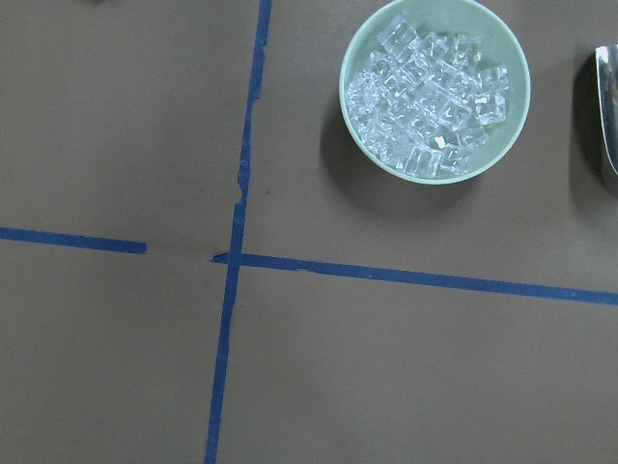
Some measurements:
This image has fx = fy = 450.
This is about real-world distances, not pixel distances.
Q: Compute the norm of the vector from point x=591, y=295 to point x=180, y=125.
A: About 37 cm
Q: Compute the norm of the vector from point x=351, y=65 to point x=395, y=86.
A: About 4 cm
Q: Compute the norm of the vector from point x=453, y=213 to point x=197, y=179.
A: About 21 cm
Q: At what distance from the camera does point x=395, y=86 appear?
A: About 34 cm
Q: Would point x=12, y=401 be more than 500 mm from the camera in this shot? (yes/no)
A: No
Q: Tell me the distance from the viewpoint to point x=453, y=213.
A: About 37 cm
